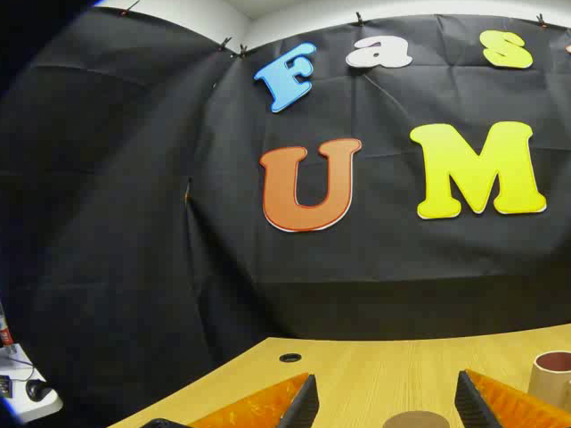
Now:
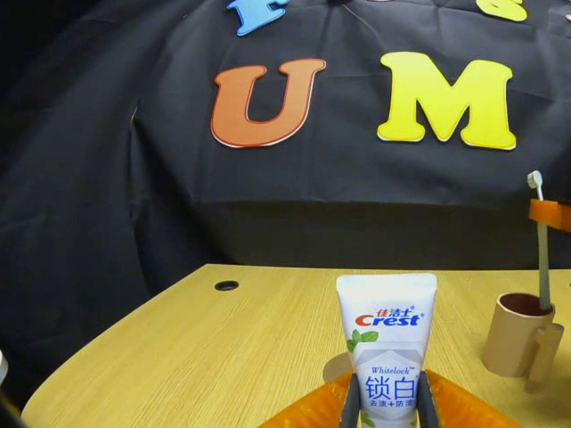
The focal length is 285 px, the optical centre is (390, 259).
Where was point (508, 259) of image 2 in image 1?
[551, 316]
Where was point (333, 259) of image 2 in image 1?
[389, 333]
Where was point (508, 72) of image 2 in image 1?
[528, 130]
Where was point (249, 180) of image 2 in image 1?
[305, 261]
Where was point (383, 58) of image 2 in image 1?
[412, 133]
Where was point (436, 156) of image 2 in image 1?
[474, 229]
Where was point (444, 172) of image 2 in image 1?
[483, 243]
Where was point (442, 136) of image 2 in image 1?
[477, 209]
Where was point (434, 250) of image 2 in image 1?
[482, 316]
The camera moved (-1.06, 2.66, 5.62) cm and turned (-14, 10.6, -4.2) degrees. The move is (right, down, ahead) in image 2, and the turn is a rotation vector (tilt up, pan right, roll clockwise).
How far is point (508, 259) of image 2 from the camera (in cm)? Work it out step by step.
Match in image 1: (551, 316)
Lens distortion: too large to triangulate
Depth ≈ 70.7 cm
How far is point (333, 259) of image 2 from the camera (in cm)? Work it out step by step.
Match in image 1: (389, 333)
Lens distortion: too large to triangulate
Depth ≈ 65.9 cm
